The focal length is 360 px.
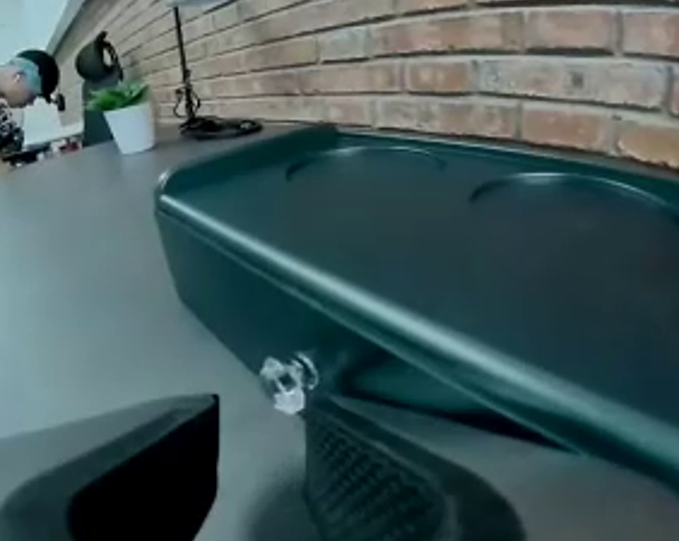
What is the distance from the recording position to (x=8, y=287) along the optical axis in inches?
8.88

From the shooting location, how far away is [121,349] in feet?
0.58

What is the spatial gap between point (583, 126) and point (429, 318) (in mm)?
462

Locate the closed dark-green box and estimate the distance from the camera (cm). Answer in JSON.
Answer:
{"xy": [521, 277], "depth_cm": 11.5}

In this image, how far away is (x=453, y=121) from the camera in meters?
0.53

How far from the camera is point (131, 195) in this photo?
411 millimetres

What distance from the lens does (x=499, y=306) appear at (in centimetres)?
10.8

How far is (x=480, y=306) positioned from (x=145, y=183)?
0.48m

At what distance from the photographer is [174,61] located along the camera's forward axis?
1.00 m

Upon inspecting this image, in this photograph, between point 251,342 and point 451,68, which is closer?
point 251,342

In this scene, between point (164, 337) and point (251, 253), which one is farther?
point (164, 337)

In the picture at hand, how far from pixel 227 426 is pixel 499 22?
0.54m

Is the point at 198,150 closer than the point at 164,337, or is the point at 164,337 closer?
the point at 164,337

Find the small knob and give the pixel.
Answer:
(285, 378)

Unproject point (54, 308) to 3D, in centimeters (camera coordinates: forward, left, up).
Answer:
(20.4, 19.3, -3.3)

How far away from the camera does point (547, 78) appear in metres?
0.41

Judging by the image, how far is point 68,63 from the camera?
2.08 m

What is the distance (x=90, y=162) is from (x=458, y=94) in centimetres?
73.9

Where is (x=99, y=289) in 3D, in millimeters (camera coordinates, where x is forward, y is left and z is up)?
(227, 170, -19)
